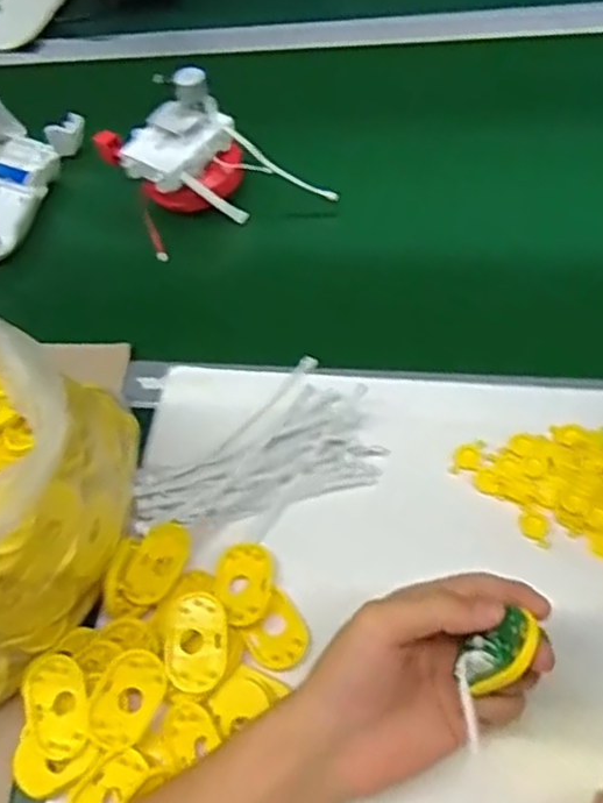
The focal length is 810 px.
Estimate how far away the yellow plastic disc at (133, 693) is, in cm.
46.6
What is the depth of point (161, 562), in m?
0.519
